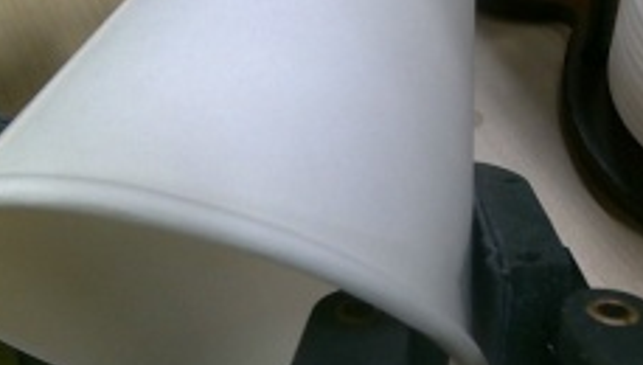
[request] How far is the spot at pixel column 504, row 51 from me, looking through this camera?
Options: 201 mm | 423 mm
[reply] 201 mm
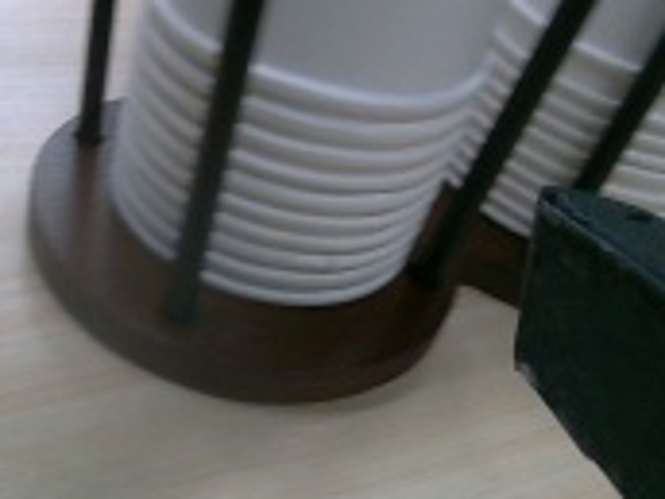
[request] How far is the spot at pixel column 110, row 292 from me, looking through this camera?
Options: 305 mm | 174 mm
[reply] 174 mm
